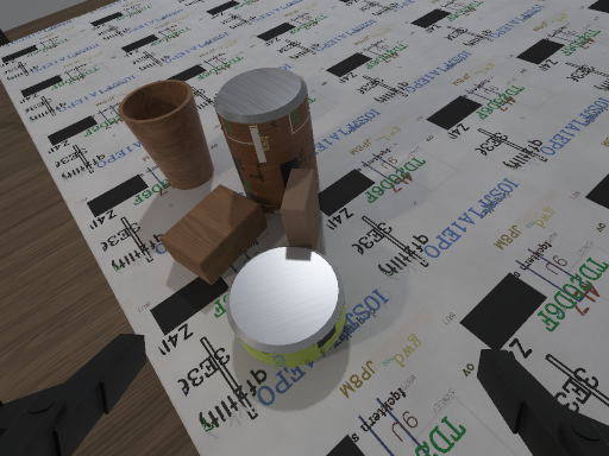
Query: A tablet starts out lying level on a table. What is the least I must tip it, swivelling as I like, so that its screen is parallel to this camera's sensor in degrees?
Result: 39°
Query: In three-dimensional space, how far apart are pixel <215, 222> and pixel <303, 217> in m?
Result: 0.084 metres
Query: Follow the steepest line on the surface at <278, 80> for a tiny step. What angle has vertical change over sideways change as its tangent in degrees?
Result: 0°
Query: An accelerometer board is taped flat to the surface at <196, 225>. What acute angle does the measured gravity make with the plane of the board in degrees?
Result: 90°
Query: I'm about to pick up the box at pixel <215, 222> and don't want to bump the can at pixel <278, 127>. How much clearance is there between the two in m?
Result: 0.009 metres
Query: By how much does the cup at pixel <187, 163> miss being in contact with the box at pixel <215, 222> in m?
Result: 0.046 metres
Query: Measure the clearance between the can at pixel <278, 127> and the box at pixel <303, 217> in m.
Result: 0.009 metres
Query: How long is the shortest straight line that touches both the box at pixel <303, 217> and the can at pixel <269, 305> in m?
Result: 0.007 metres
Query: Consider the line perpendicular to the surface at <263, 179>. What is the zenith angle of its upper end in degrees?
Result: 90°
